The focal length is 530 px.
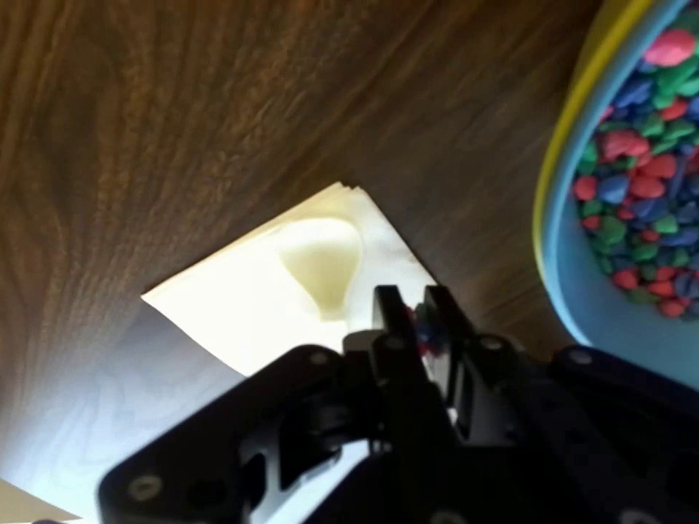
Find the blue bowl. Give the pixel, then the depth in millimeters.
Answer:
(681, 364), 183 millimeters

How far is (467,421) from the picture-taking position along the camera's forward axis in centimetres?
13.3

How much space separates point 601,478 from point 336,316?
7.01 inches

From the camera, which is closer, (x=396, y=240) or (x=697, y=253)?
(x=697, y=253)

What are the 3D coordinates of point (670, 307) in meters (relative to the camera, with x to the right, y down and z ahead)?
(0.106, 0.015, 0.185)

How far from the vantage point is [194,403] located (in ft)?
1.08

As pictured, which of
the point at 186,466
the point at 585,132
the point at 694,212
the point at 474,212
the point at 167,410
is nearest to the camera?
the point at 186,466

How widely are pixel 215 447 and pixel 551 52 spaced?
0.523ft

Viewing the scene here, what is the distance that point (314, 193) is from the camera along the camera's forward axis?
0.22 meters

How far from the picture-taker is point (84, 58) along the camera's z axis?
0.17 metres

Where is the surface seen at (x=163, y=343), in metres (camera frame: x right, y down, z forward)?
(-0.102, 0.044, 0.285)

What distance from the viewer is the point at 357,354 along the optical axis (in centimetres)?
13.3

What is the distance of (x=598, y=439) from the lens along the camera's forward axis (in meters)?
0.09

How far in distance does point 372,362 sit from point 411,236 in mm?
118

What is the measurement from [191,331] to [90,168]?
10.4 cm

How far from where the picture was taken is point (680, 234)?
17.2 centimetres

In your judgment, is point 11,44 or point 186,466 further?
point 11,44

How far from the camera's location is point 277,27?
0.557 feet

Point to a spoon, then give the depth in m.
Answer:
(323, 269), 0.234 m
